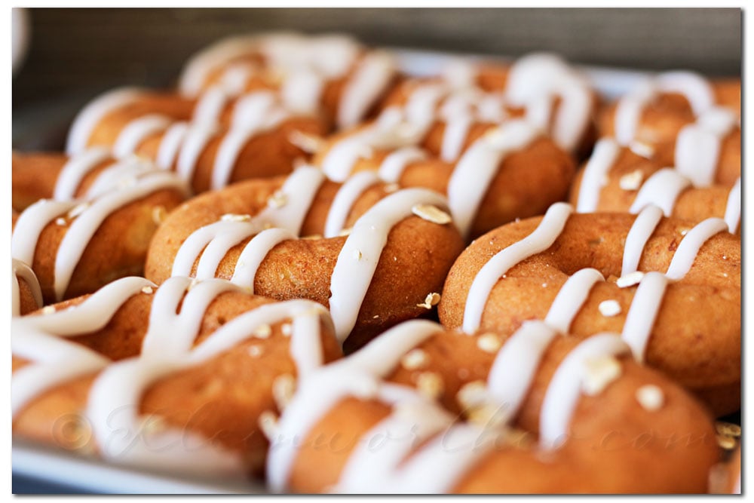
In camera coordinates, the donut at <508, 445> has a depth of 219 mm.
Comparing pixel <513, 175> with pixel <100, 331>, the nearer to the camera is pixel <100, 331>.
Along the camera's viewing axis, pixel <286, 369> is 234 mm out.
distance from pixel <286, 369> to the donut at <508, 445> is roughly 45 mm
